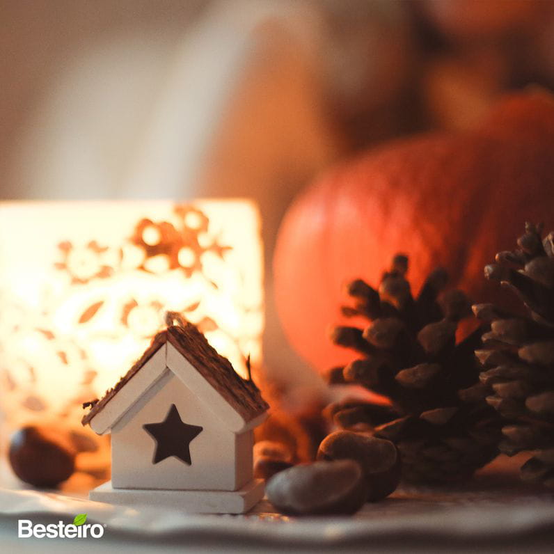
[INFO] depth to the miniature wooden house seen at (x=181, y=429) (inches): 13
[INFO] the house base seen at (x=183, y=498) depth estimate (inches): 13
[INFO] estimated 3D distance, the miniature wooden house seen at (x=181, y=429) to the spot at pixel (x=392, y=186) (inches): 6
[INFO] the star-shaped cutout seen at (x=172, y=436) z distance from camera (inches): 13
[INFO] viewer distance to the small pine cone seen at (x=416, y=376) (inches): 14
[INFO] distance from the small pine cone seen at (x=416, y=376) to the star-shaped cutout seen at (x=172, y=436) (inches): 3
